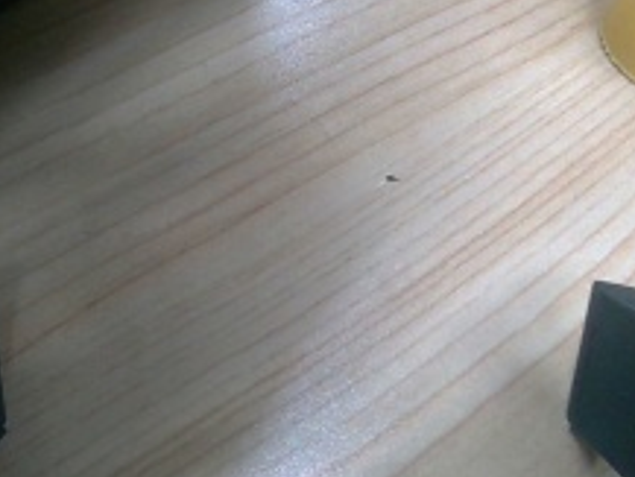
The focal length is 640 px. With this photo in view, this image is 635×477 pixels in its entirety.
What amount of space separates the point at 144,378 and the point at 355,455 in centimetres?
3.6

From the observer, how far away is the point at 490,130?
135mm

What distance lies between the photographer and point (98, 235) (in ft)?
0.36

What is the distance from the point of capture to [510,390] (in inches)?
4.26

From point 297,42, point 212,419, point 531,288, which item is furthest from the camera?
point 297,42

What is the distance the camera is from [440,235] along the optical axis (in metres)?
0.12

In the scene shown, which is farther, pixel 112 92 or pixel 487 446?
pixel 112 92

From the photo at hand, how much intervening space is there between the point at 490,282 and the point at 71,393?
0.07m

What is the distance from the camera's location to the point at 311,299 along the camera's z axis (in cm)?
11.1

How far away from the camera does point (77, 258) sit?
10.8 cm

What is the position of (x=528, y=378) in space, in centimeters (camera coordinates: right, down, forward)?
(3.4, 2.3, 11.0)

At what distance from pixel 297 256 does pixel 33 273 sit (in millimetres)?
47

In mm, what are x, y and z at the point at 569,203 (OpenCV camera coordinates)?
(47, -6, 128)

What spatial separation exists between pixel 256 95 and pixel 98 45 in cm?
3.6

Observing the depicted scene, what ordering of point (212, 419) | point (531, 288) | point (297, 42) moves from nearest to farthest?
point (212, 419) < point (531, 288) < point (297, 42)

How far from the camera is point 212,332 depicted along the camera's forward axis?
105 mm

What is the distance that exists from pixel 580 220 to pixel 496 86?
0.03 metres

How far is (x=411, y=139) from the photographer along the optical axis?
131 mm

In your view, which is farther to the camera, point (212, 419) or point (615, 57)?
point (615, 57)

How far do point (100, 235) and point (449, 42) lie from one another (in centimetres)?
8.6

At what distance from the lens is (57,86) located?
0.13m

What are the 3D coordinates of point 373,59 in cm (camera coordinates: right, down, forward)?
(1.1, -3.8, 14.1)

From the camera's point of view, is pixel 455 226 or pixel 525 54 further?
pixel 525 54
